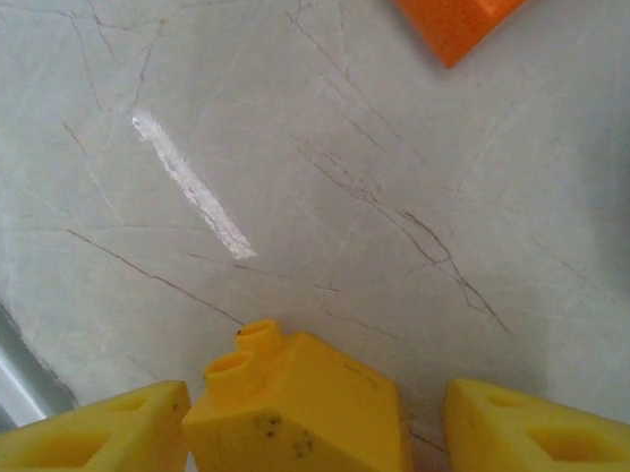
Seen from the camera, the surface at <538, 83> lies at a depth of 83 mm.
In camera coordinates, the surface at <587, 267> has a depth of 87 mm.
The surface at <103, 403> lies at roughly 78 mm from the camera.
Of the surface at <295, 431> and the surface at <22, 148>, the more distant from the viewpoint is the surface at <22, 148>.
